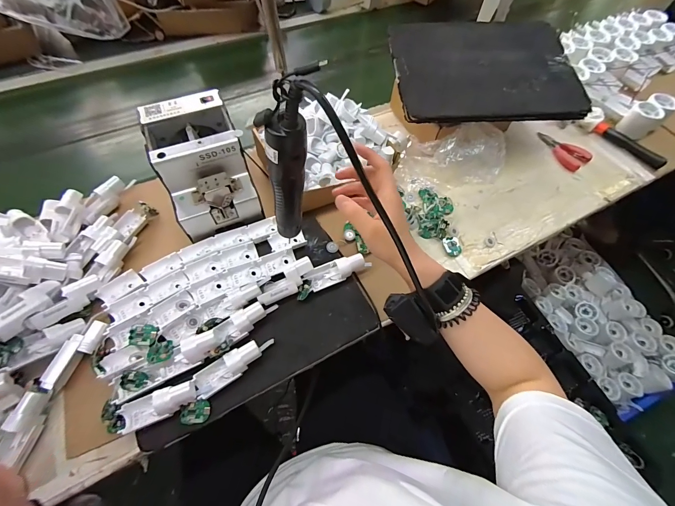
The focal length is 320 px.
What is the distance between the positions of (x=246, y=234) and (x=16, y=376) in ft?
1.158

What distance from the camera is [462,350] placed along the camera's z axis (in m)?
0.395

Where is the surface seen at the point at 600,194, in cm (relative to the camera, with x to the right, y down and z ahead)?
(51.3, -11.3, 61.8)

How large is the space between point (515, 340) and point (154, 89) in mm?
1066

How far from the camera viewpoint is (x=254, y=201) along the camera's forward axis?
50.5 centimetres

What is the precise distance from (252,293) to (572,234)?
107.8 cm

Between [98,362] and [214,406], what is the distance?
0.163 metres

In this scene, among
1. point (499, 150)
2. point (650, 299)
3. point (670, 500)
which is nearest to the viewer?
point (499, 150)

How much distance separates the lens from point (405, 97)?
56.7 cm

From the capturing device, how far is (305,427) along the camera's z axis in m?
0.591

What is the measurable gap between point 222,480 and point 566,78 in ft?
3.158

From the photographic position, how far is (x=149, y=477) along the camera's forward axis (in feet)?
3.174

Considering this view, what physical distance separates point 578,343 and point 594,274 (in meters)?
0.235

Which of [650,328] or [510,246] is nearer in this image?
[510,246]

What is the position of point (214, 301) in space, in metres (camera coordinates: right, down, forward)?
(-0.180, 0.071, 0.463)

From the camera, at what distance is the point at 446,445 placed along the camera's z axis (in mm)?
586

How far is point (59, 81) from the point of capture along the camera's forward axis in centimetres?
76.0

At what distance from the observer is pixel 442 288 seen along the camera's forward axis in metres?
0.354

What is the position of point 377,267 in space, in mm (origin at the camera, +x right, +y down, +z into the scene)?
(64, 24, 513)

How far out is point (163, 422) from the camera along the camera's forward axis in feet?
1.314

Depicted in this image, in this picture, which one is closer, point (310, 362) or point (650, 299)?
point (310, 362)

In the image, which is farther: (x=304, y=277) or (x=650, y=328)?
(x=650, y=328)

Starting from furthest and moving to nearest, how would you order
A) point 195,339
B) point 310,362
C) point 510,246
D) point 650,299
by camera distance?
point 650,299, point 510,246, point 310,362, point 195,339
